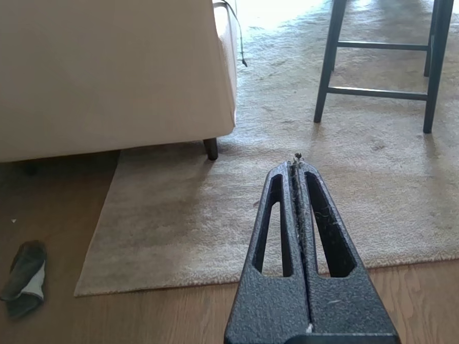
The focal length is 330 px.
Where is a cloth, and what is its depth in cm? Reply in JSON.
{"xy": [25, 277], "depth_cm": 84.6}
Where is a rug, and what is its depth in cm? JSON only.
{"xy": [397, 205], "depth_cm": 92.1}
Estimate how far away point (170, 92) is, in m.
0.847
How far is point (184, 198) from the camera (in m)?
1.010
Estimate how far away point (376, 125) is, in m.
1.155
